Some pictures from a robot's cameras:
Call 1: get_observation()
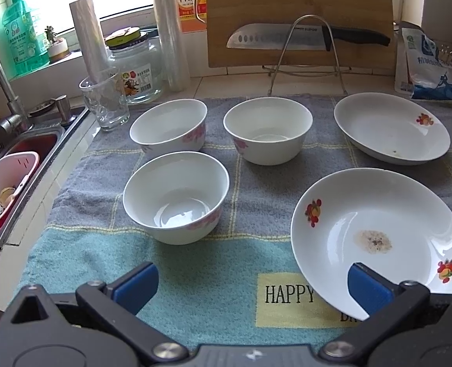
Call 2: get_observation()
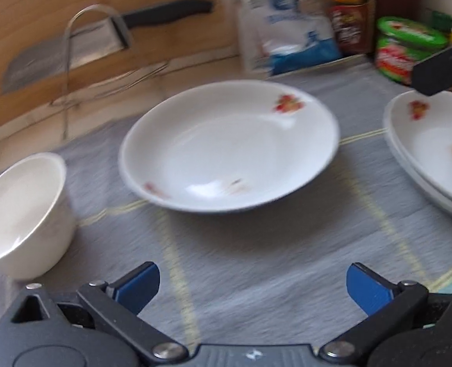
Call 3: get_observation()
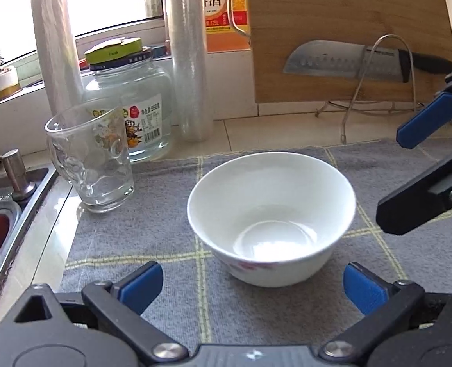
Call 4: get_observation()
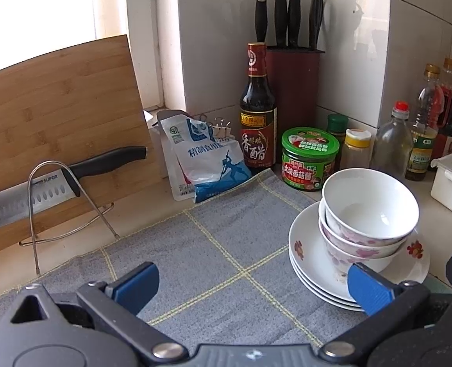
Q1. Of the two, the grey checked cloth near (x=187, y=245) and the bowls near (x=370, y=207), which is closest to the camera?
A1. bowls

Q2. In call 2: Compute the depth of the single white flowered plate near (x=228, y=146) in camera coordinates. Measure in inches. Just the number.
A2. 10.1

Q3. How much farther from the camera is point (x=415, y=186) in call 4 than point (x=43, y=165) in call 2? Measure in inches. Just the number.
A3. 10.6

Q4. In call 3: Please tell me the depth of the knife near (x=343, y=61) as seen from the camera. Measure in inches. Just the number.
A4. 12.6

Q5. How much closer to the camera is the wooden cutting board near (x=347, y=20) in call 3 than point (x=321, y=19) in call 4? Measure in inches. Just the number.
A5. 5.4

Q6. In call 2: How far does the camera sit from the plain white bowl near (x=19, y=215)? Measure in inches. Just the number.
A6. 8.2

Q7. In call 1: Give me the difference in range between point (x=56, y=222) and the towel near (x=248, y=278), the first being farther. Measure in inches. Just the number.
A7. 3.2

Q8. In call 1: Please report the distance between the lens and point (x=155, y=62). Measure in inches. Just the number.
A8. 20.6

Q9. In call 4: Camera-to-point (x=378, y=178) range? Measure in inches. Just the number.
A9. 11.5

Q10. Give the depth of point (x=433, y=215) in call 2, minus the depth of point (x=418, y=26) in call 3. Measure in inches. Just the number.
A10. -5.6

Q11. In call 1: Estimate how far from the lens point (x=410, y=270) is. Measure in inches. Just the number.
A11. 9.0

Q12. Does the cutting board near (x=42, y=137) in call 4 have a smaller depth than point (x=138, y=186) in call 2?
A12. no

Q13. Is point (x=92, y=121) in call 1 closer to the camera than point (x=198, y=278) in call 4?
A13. no

